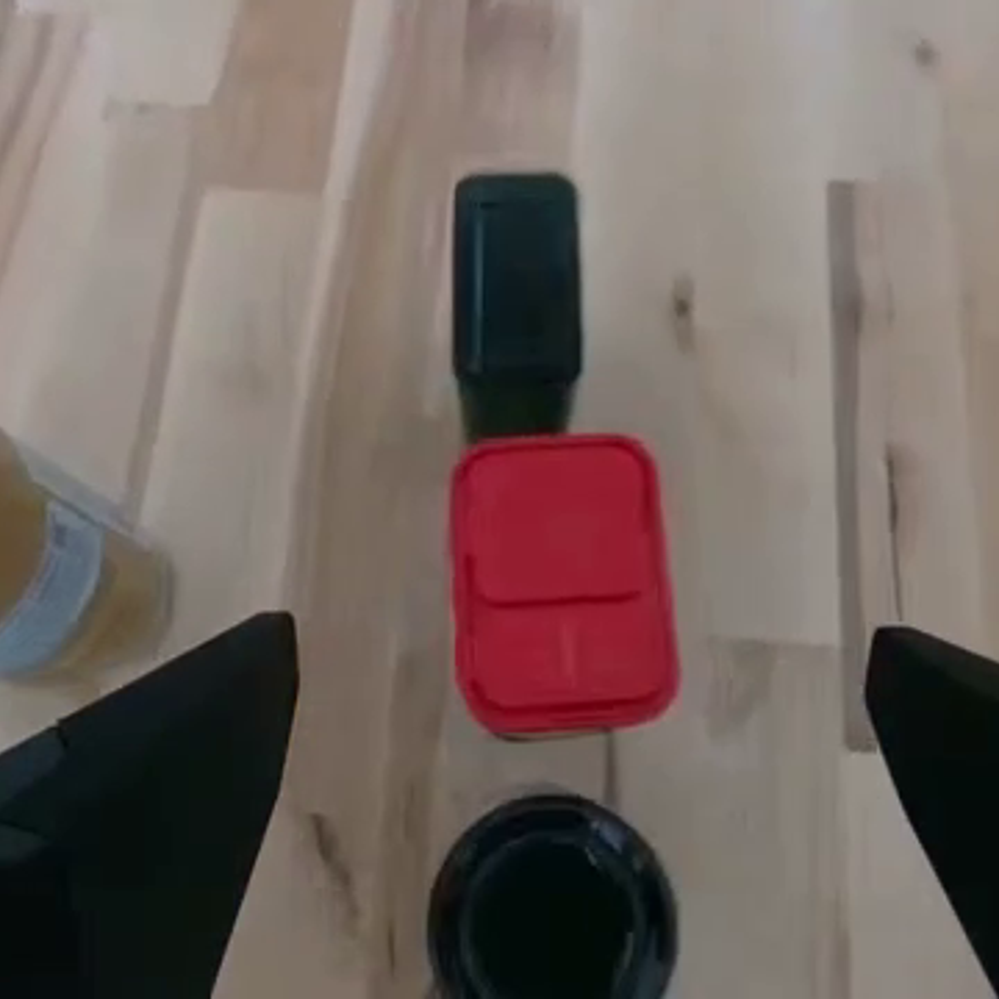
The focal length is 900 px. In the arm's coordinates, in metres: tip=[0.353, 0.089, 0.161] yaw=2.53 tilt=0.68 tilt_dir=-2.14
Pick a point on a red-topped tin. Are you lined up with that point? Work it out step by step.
Red-topped tin: at (559, 536)
Spot straight below the gripper: (570, 720)
Gap right in the picture ≈ -0.002 m
Gap up in the picture ≈ 0.040 m
Picture right, in the arm's axes = (cos(yaw), sin(yaw)) = (cos(2.53), sin(2.53)) = (-0.819, 0.574)
Picture up, in the arm's axes = (-sin(yaw), cos(yaw)) = (-0.574, -0.819)
Move = gap right × picture right + gap up × picture up = -0.002 × (-0.819, 0.574) + 0.040 × (-0.574, -0.819) = (-0.021, -0.034) m
New position = tip + move = (0.353, 0.089) + (-0.021, -0.034) = (0.332, 0.055) m
Length of the move = √((-0.021)² + (-0.034)²) = 0.040 m
Lined up (within 0.02 m)? 0.040 ≥ 0.02, so no
